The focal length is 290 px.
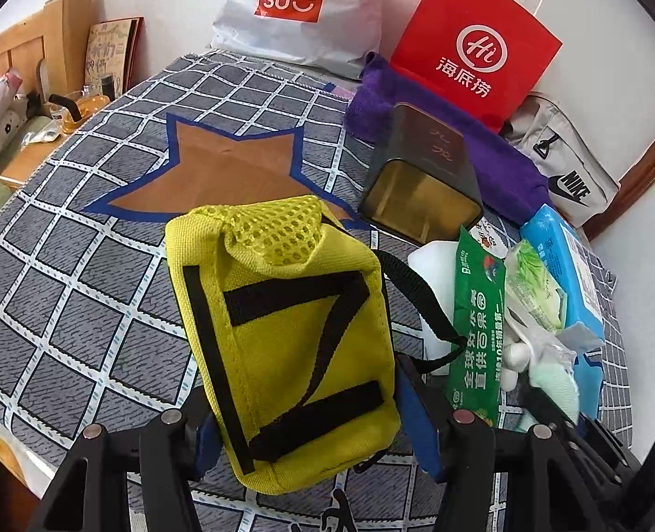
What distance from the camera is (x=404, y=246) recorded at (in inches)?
8.41

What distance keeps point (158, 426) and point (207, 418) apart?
0.050 ft

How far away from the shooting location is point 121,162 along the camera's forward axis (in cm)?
16.4

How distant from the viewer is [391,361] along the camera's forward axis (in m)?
0.099

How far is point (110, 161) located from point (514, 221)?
0.422 metres

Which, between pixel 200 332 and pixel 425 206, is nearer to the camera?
pixel 200 332

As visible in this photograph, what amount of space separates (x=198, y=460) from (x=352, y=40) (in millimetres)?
450

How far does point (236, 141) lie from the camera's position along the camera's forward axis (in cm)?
21.3

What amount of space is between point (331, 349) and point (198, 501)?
0.322ft

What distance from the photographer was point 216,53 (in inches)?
11.74

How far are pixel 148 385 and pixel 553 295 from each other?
296 mm

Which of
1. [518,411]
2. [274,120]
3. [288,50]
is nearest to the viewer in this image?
[518,411]

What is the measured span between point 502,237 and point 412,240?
0.481 feet

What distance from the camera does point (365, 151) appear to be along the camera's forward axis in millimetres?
265

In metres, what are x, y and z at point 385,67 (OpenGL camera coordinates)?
(0.089, 0.300, -0.352)

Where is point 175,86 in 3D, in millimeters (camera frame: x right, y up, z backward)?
(-162, 200, -236)

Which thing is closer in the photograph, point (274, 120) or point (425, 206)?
point (425, 206)

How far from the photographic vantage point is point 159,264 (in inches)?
5.62

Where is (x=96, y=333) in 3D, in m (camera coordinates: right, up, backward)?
(-0.118, -0.032, -0.109)

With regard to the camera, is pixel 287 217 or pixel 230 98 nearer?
pixel 287 217

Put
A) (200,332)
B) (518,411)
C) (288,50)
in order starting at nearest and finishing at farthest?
(200,332) < (518,411) < (288,50)

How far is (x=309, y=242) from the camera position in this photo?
0.084 m

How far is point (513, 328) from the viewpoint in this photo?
16.1cm
